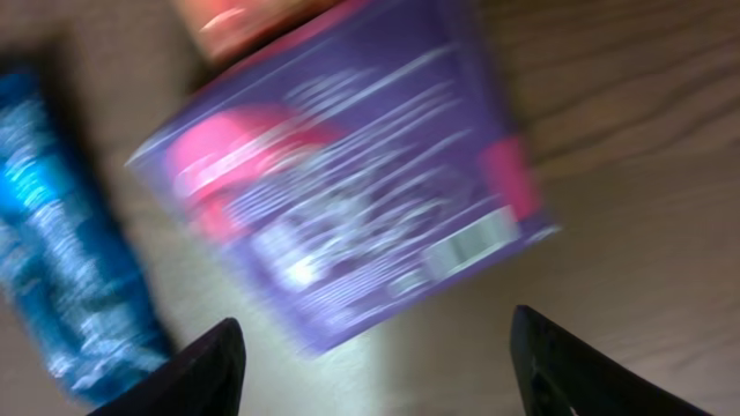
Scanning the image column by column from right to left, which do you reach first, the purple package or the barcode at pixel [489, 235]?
the barcode
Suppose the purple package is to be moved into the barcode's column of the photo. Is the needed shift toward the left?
no
